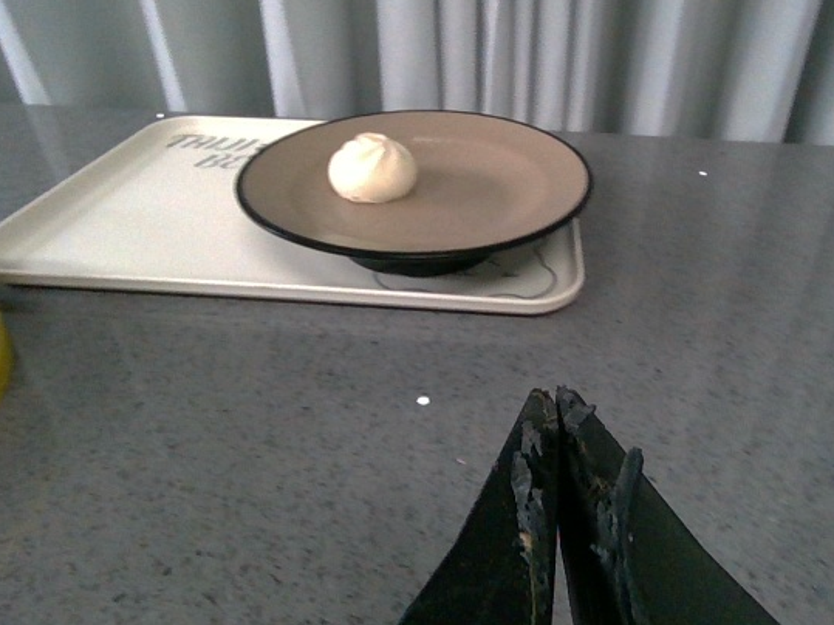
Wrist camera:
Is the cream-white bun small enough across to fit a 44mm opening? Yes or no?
No

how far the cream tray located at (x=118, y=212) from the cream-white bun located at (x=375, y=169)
209mm

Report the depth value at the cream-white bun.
402mm

